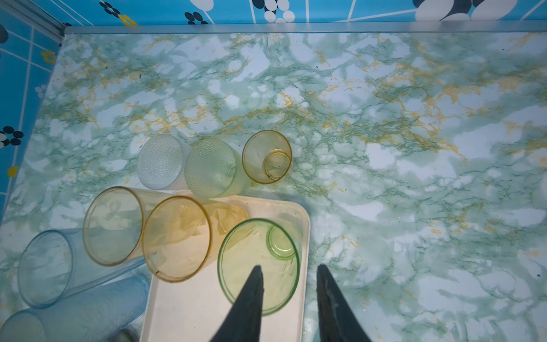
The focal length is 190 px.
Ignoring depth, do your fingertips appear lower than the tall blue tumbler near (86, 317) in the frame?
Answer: no
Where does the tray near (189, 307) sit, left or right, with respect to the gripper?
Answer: left
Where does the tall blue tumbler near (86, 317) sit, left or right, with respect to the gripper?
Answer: left
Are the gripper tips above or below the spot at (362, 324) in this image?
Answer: above
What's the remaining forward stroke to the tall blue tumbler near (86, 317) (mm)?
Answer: 81 mm
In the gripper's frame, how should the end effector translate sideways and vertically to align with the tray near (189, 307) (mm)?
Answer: 165 mm left / 259 mm down
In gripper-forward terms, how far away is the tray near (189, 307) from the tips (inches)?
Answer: 5.1 in
